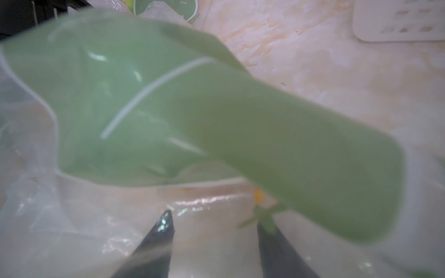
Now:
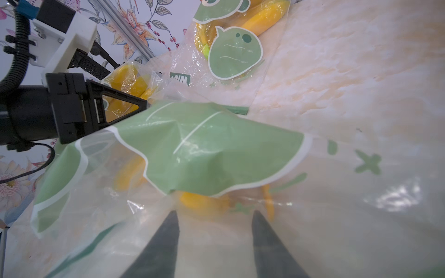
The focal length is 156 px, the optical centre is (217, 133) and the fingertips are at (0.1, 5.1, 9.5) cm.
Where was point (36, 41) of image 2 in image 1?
out of view
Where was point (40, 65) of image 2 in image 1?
out of view
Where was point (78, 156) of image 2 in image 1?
out of view
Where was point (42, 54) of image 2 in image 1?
out of view
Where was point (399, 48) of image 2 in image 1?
[317, 1]
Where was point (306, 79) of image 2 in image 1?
[241, 35]
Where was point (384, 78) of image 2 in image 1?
[304, 32]
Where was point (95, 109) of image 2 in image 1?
out of view
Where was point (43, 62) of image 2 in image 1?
out of view
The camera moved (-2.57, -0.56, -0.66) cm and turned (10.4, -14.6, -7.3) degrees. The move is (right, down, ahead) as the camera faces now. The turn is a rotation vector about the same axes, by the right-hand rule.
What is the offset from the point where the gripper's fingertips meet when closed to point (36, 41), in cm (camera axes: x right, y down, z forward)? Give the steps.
Match in image 1: out of view, so can't triangulate
Depth by eye ≈ 16.7 cm
Right of the camera ≈ -19.5 cm
Down from the camera ≈ -9.2 cm
From the fingertips = (right, down, depth) - fingertips = (-19.5, -9.2, 16.7) - (0.1, 5.1, 9.5) = (-19.6, -14.3, 7.2) cm
If I closed now, would that point be between the fingertips? no
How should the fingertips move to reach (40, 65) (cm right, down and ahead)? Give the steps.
Match in image 1: out of view, so can't triangulate
Depth by eye ≈ 17.5 cm
Right of the camera ≈ -20.0 cm
Down from the camera ≈ -7.1 cm
From the fingertips = (right, down, depth) - fingertips = (-20.0, -7.1, 17.5) - (0.1, 5.1, 9.5) = (-20.1, -12.2, 8.0) cm
If I closed now, would that point be between the fingertips? no
